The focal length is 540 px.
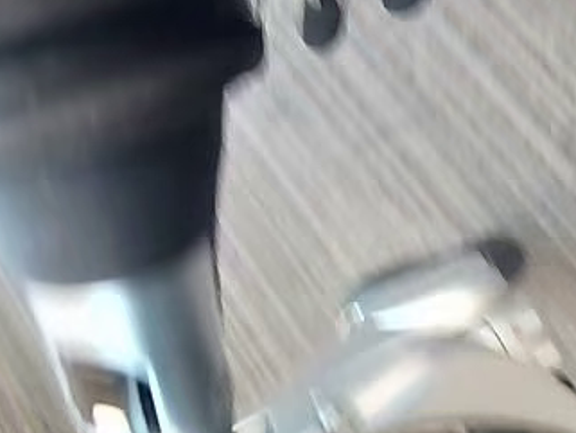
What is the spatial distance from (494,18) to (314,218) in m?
0.299

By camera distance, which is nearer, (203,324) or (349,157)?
(203,324)

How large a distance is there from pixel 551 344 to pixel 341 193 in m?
0.265

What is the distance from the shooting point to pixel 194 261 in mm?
67

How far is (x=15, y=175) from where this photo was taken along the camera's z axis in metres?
0.051

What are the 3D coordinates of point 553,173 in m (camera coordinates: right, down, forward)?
(0.261, -0.045, 0.596)

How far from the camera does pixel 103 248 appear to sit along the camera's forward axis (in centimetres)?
5.8

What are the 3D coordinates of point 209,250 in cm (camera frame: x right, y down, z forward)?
(-1.0, 0.5, 7.1)

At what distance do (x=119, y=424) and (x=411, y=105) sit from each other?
1.990 ft

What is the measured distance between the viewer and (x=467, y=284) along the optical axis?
617 millimetres

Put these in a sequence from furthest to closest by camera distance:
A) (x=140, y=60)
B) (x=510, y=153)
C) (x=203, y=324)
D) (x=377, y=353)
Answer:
(x=510, y=153)
(x=377, y=353)
(x=203, y=324)
(x=140, y=60)

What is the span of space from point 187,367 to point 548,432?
137mm

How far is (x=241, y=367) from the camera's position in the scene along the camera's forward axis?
809mm

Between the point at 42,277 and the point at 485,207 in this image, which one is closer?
the point at 42,277

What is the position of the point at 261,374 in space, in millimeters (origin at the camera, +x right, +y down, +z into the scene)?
(-41, 225, 799)

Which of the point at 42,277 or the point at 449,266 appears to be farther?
the point at 449,266

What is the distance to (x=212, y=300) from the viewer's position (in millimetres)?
74

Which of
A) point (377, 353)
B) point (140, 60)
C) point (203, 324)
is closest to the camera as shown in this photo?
point (140, 60)

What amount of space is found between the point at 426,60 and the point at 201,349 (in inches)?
23.66

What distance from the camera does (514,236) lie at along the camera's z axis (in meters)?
0.621

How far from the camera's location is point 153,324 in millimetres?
66

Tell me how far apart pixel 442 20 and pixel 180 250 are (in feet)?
1.994

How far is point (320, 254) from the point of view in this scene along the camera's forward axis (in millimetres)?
720
